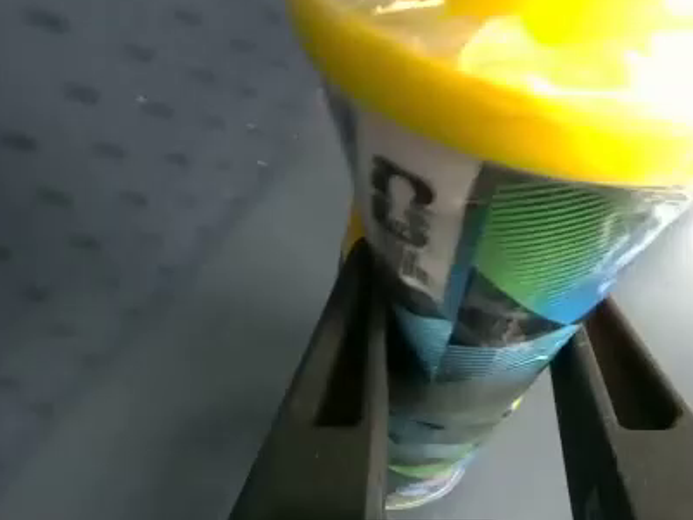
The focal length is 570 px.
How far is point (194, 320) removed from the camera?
263 mm

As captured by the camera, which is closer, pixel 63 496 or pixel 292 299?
pixel 63 496

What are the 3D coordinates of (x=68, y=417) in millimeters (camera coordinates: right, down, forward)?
(-111, 63, 241)

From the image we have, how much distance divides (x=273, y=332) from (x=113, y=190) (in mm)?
87

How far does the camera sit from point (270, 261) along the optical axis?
281mm

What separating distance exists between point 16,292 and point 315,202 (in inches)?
5.45

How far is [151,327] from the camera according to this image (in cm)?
26.1

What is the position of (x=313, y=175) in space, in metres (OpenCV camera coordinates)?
(-0.017, -0.045, 0.313)

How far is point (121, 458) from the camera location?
0.23m

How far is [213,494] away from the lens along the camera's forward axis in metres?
0.22

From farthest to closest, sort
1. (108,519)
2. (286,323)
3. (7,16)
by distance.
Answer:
(286,323), (108,519), (7,16)

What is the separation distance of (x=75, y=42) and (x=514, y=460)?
22.1 centimetres

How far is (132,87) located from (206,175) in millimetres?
64

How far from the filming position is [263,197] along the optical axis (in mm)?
304

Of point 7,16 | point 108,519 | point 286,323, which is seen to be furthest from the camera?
point 286,323

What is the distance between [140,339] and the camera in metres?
0.26

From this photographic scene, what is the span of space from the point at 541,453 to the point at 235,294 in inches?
6.05

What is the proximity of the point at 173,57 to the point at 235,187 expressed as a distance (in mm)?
81

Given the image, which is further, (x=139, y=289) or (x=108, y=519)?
(x=139, y=289)

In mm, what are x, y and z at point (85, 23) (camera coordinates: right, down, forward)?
(-84, -77, 199)

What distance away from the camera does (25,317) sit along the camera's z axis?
22.2 centimetres

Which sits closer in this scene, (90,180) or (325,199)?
(90,180)

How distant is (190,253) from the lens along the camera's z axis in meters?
0.28
